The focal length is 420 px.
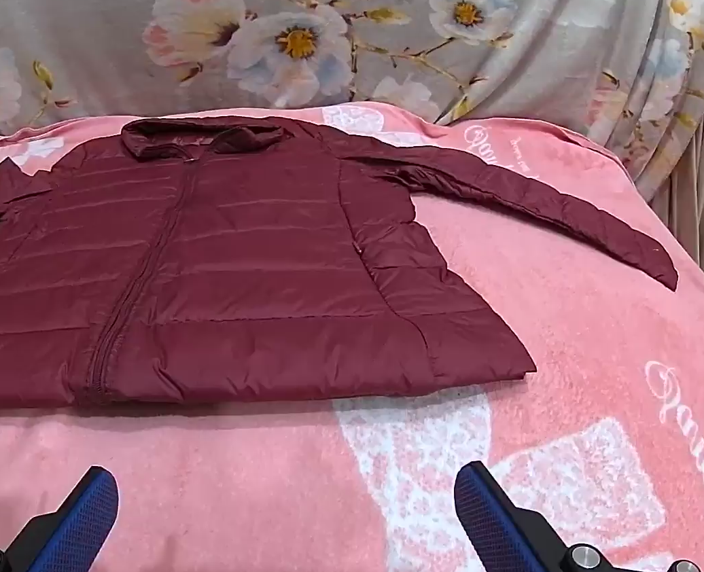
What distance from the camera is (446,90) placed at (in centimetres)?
71.9

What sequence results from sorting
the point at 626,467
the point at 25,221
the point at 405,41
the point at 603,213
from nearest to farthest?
the point at 626,467 → the point at 25,221 → the point at 603,213 → the point at 405,41

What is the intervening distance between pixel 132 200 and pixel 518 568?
516 millimetres

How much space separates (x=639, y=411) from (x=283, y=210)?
39.7 centimetres

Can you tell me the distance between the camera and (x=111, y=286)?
11.57 inches

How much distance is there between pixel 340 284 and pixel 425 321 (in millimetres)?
78

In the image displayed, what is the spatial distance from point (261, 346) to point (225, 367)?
2.6cm

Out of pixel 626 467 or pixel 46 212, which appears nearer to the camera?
pixel 626 467

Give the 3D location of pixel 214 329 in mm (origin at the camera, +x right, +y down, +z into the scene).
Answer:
(-87, 27, 257)

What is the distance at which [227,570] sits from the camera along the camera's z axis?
156 millimetres

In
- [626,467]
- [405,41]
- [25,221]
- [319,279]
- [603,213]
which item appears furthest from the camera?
[405,41]

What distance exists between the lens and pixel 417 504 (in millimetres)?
196

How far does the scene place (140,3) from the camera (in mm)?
509

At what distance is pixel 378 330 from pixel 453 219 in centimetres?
27.8

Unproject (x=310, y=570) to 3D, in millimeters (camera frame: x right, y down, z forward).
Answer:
(-15, 129, 161)

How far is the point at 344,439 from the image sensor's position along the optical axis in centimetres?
22.6

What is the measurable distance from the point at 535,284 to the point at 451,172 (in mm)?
194

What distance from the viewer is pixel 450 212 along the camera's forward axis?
50.9 cm

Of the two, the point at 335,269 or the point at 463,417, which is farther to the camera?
the point at 335,269

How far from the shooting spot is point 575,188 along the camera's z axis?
64.4 centimetres

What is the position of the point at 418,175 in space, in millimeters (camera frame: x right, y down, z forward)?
(86, -141, 521)

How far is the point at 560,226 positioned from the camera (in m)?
0.504

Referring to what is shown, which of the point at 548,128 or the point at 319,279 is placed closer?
the point at 319,279
